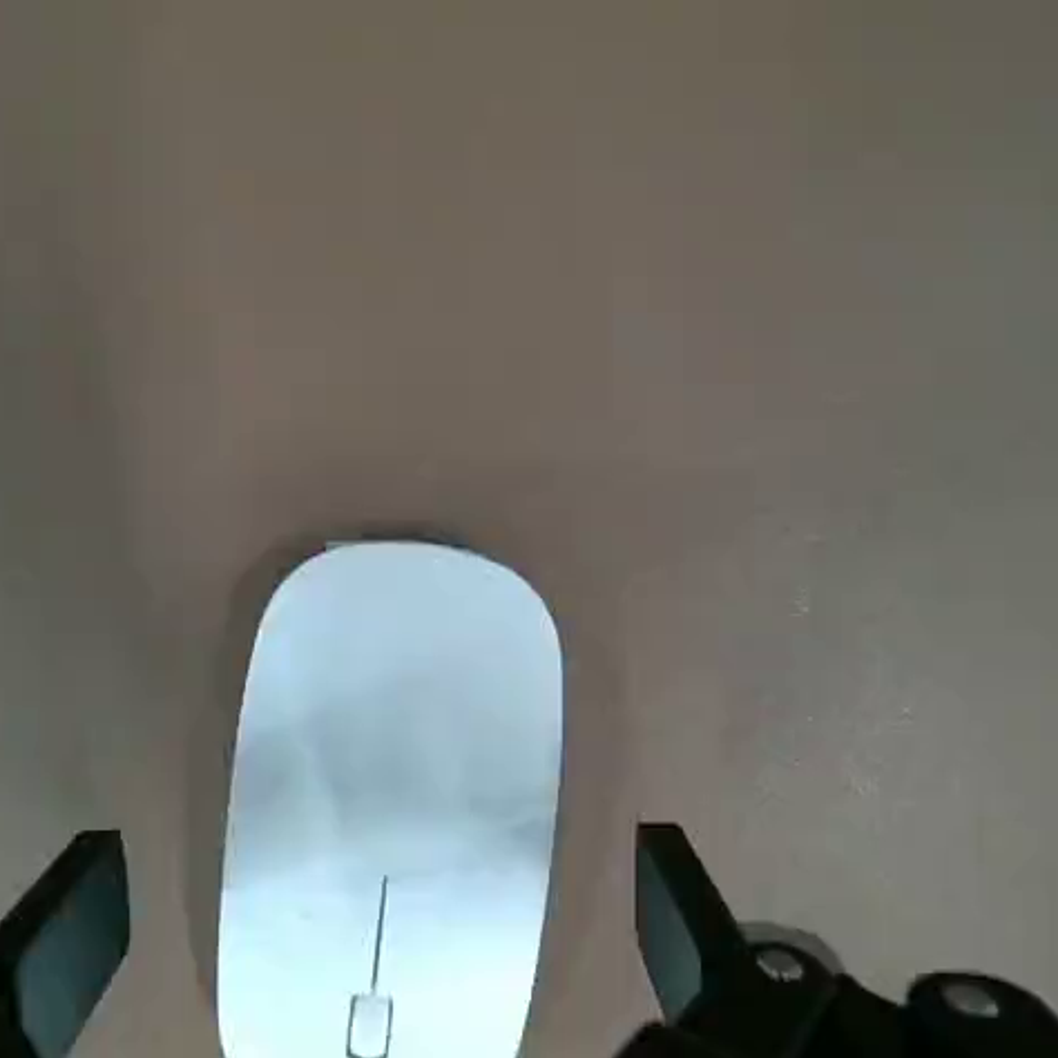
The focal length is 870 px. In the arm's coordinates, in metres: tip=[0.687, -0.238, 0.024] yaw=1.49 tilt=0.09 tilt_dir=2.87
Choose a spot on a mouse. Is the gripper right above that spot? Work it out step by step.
Mouse: at (385, 797)
Spot straight below the gripper: (388, 833)
Error right in the image ≈ -0.001 m
Error up in the image ≈ 0.007 m
Image right, in the arm's axes = (cos(yaw), sin(yaw)) = (cos(1.49), sin(1.49)) = (0.081, 0.997)
Image up, in the arm's axes = (-sin(yaw), cos(yaw)) = (-0.997, 0.081)
Move = error right × image right + error up × image up = -0.001 × (0.081, 0.997) + 0.007 × (-0.997, 0.081) = (-0.007, 0.000) m
New position = tip + move = (0.687, -0.238) + (-0.007, 0.000) = (0.680, -0.238) m
Distance to move = √((-0.007)² + 0.000²) = 0.007 m
Lined up (within 0.02 m)? 0.007 < 0.02, so yes
